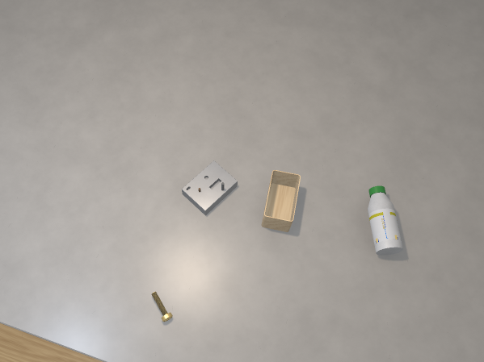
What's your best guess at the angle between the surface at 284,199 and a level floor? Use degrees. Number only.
0

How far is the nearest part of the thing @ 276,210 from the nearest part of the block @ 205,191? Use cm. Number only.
6.1

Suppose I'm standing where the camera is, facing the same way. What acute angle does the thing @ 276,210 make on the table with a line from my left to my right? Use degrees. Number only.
79

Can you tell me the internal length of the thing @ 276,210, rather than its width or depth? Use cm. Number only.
9.3

